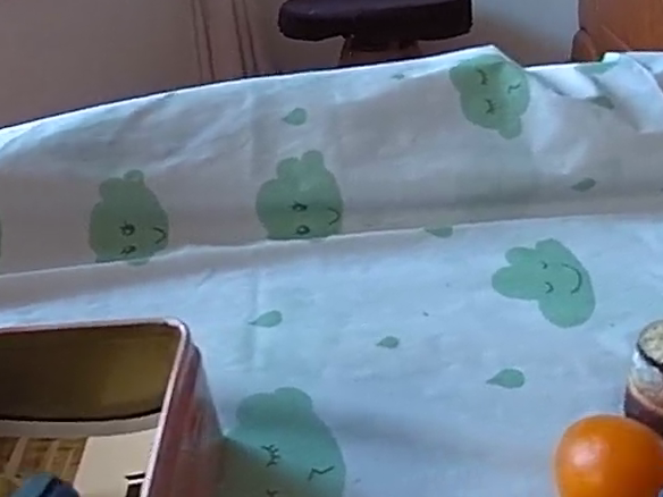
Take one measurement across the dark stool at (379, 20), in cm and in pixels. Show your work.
Actual size ≈ 56.4 cm
Edges: (281, 33), (471, 9)
Size in the image = √((471 - 281)² + (33 - 9)²) = 192 px
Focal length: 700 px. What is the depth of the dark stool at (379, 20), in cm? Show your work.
Depth = focal length × actual size / size in the image = 700 × 56.4 / 192 = 205.6 cm
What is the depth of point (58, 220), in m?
0.346
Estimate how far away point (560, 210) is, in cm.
35.0
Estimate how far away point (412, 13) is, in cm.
187.3
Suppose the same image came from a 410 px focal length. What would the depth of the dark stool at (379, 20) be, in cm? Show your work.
Depth = focal length × actual size / size in the image = 410 × 56.4 / 192 = 120.4 cm
